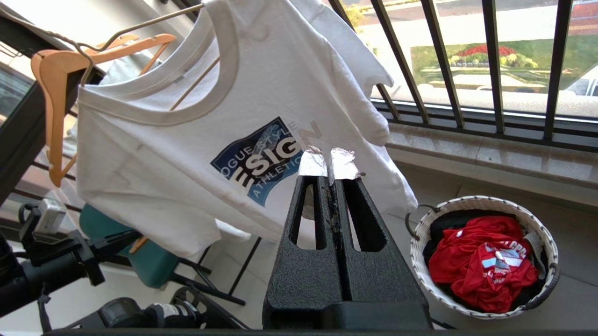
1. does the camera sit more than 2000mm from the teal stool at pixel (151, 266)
Nope
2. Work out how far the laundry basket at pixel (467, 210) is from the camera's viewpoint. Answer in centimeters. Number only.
99.7
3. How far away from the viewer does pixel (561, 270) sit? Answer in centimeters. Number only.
98.6
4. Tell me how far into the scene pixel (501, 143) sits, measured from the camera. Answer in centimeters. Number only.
102.4
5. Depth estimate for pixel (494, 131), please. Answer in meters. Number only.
1.000
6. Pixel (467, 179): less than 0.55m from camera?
Nope
